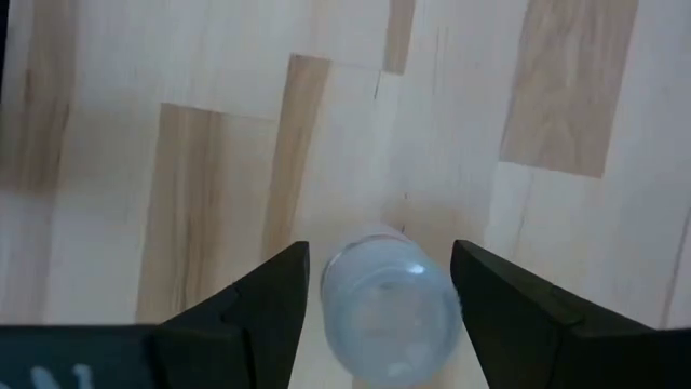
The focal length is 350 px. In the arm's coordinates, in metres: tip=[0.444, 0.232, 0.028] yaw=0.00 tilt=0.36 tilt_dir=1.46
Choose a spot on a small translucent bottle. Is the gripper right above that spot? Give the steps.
Small translucent bottle: pixel (390, 297)
Spot straight below the gripper: (383, 257)
Error right in the image ≈ -0.003 m
Error up in the image ≈ -0.003 m
Image right, in the arm's axes = (cos(yaw), sin(yaw)) = (cos(0.00), sin(0.00)) = (1.000, 0.000)
Image up, in the arm's axes = (-sin(yaw), cos(yaw)) = (0.000, 1.000)
Move = error right × image right + error up × image up = -0.003 × (1.000, 0.000) + (-0.003) × (0.000, 1.000) = (-0.003, -0.003) m
Target = tip + move = (0.444, 0.232) + (-0.003, -0.003) = (0.441, 0.229) m
Length of the move = √((-0.003)² + (-0.003)²) = 0.004 m
Lined up (within 0.02 m)? 0.004 < 0.02, so yes
